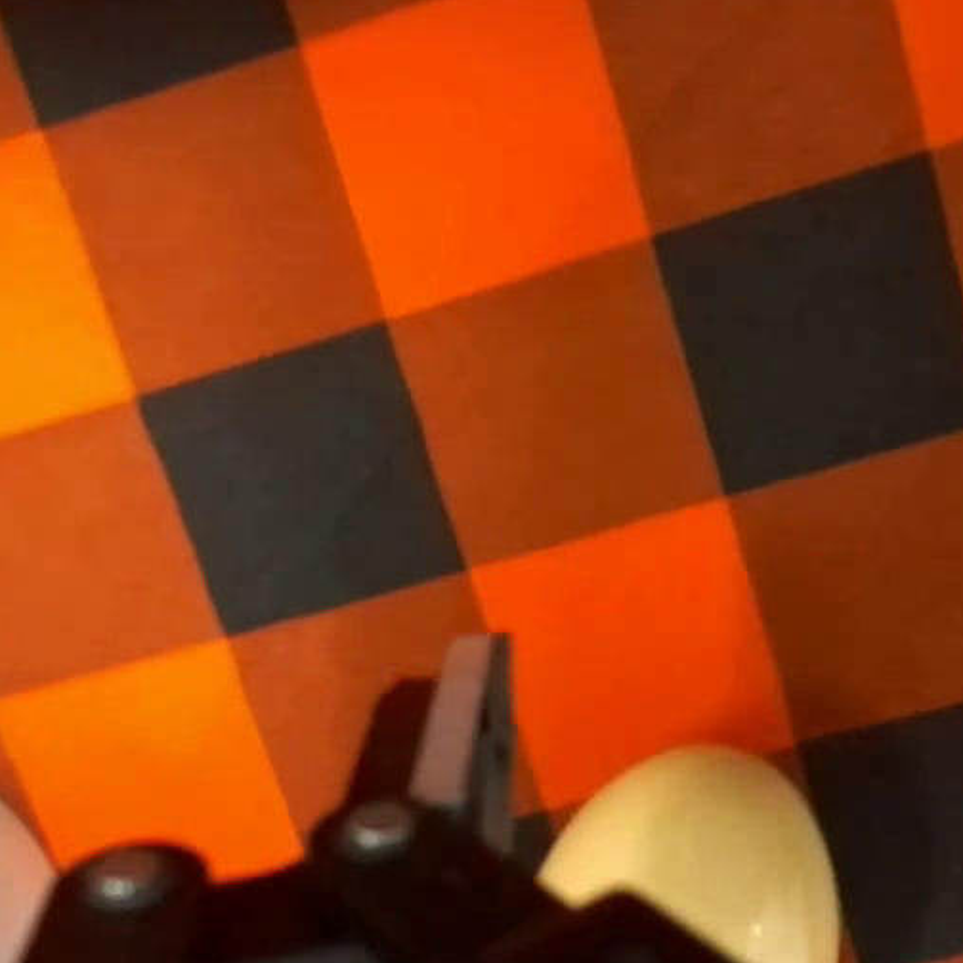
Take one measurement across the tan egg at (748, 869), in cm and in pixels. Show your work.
Actual span ≈ 3.7 cm
Opposite edges: (593, 798), (838, 910)
Span in the image = √((838 - 593)² + (910 - 798)²) = 269 px
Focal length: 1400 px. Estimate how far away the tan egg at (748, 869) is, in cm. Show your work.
Distance = focal length · actual span / span in the image = 1400 · 3.7 / 269 = 19.3 cm
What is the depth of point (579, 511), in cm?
21.2
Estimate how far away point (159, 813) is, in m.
0.228
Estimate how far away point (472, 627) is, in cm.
21.7
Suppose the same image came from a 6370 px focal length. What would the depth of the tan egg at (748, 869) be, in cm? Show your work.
Distance = focal length · actual span / span in the image = 6370 · 3.7 / 269 = 87.6 cm
